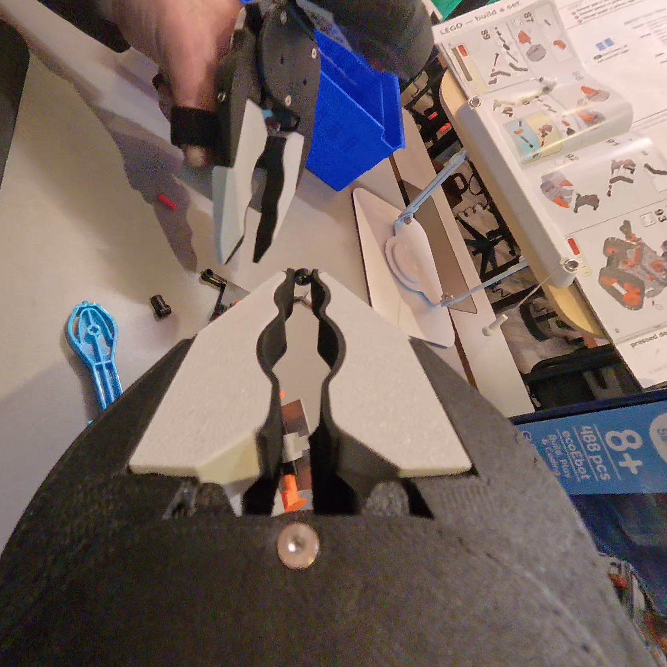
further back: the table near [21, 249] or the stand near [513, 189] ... stand
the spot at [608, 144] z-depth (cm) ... 36
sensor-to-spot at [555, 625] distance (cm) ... 5
